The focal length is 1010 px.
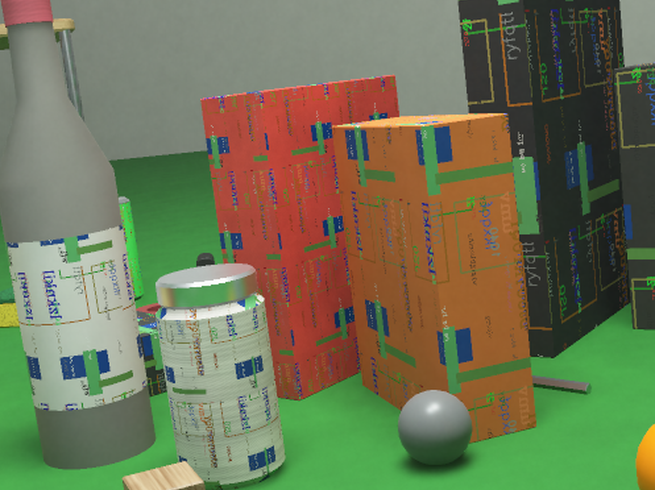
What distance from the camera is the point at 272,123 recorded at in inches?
28.00

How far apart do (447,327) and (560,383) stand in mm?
133

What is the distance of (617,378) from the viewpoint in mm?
700

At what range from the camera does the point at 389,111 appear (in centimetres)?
81.6

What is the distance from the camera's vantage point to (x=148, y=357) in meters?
0.789

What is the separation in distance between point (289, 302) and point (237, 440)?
16.8 cm

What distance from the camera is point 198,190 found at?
2.624 meters

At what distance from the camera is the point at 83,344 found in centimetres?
63.7

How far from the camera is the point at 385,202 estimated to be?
649mm

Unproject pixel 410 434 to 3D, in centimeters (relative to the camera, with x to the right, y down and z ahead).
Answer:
(4.7, 10.6, 56.9)

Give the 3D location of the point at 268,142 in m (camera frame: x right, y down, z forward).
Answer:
(-0.041, -0.072, 0.708)

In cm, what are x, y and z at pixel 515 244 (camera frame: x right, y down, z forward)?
(11.3, 0.0, 60.6)

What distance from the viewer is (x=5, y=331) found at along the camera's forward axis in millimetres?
1118

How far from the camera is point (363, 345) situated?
0.737m
